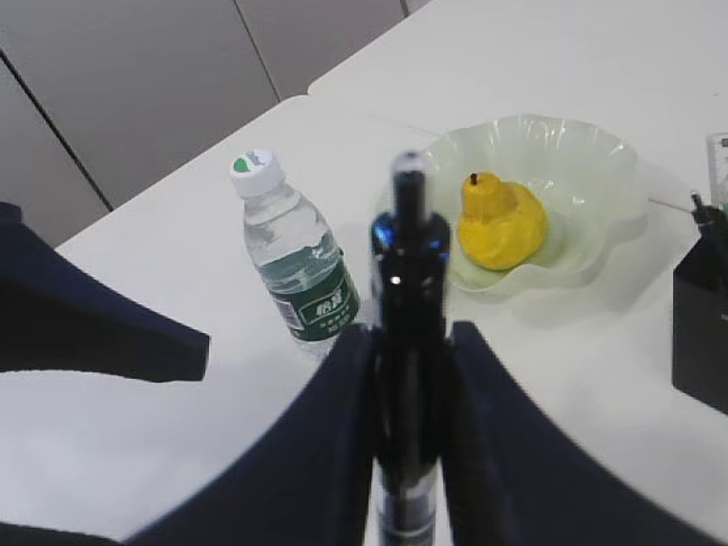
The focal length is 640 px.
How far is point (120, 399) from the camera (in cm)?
53.8
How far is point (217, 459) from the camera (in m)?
0.46
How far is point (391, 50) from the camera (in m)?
0.95
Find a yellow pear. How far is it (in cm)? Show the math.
Position in the image: (502, 226)
Opposite edges: (460, 218), (547, 227)
Span in the image = √((547 − 460)² + (227 − 218)²) = 87 px
Actual span ≈ 7.1 cm
Depth = focal length × actual span / span in the image = 640 × 7.1 / 87 = 52.2 cm
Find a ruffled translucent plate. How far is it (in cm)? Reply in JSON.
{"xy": [578, 167], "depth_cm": 57.6}
